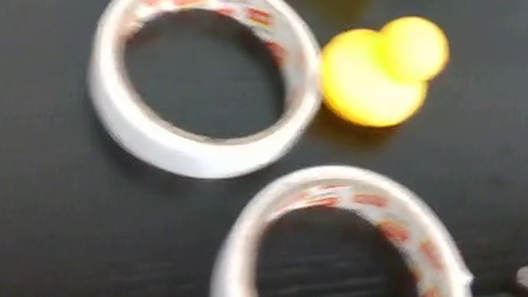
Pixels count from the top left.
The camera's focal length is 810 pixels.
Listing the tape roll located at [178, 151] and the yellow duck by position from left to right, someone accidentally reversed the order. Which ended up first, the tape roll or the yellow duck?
The yellow duck.
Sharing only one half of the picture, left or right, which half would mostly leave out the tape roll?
Right.
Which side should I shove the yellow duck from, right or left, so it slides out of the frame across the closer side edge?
Left.
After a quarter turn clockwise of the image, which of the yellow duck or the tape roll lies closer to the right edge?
The yellow duck.
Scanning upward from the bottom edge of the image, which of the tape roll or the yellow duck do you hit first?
The tape roll.
